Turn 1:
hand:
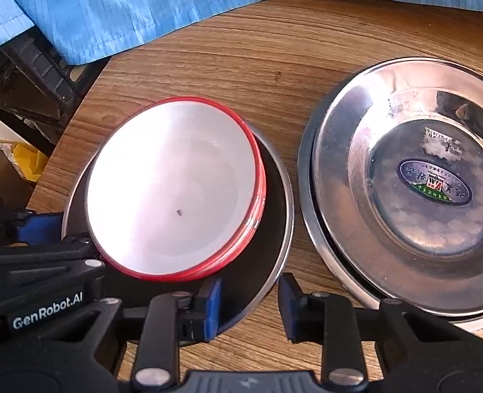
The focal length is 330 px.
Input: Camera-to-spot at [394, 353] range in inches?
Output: 2.7 in
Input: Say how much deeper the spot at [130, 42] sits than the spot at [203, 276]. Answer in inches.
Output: 5.9 in
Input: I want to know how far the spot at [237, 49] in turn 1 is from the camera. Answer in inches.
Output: 9.9 in
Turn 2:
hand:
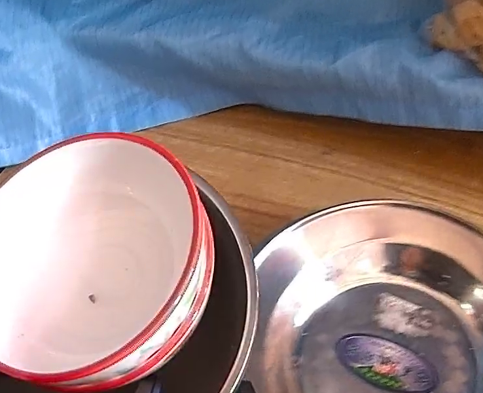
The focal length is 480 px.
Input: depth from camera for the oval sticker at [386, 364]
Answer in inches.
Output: 8.1 in
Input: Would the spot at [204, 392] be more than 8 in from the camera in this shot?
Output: no
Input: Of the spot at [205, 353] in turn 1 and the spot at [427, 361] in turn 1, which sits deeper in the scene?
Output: the spot at [205, 353] in turn 1
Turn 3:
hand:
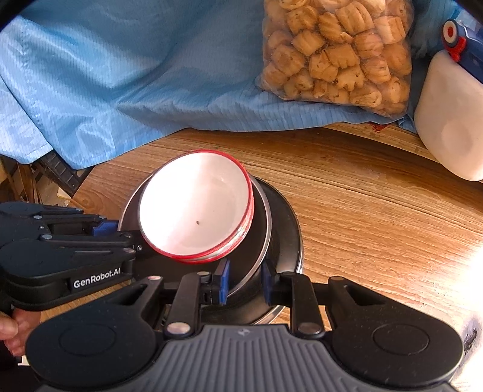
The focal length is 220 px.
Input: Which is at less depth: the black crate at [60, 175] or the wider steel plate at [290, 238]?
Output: the wider steel plate
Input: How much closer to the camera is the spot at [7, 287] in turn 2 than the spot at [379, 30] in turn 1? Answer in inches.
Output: 3.8 in
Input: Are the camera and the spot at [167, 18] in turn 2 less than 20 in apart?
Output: yes
